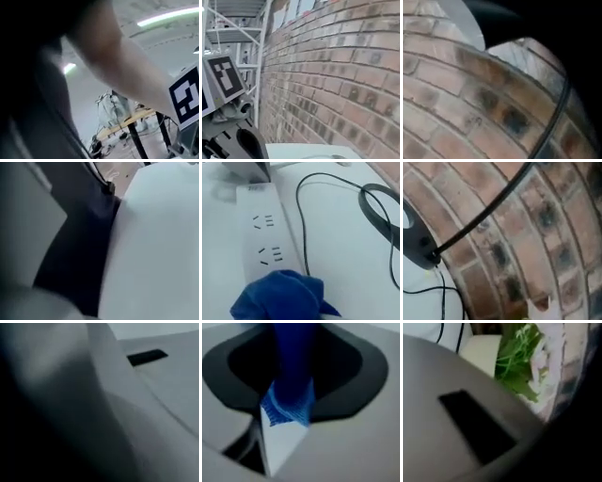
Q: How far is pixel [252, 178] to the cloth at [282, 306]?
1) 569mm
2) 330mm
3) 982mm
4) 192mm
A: 4
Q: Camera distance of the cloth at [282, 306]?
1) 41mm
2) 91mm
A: 2
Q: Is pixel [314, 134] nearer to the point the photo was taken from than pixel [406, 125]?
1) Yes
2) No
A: 2
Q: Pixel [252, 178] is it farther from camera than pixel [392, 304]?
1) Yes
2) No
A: 1
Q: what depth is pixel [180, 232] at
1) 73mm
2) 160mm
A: 2
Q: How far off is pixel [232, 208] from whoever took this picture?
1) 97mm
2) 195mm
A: 2
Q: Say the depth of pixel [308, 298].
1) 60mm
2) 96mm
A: 2
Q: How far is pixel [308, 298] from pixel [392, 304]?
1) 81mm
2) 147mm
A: 2
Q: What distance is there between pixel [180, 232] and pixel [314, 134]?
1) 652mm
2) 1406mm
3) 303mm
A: 1
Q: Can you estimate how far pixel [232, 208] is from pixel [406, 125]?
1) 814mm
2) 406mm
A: 2
